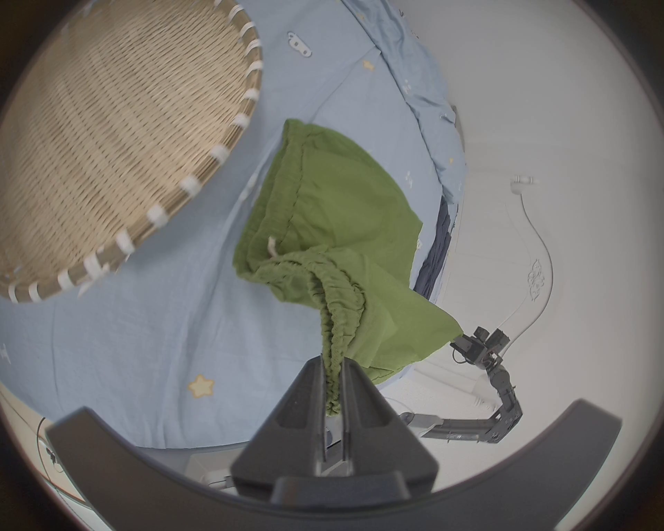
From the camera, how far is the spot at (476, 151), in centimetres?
~112.6 cm
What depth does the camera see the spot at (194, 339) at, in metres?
~0.158 m
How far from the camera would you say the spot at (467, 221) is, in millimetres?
~984 mm
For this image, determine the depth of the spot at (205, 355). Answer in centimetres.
~16.7 cm
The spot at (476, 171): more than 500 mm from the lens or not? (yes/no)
Yes
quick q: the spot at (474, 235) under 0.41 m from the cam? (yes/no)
No
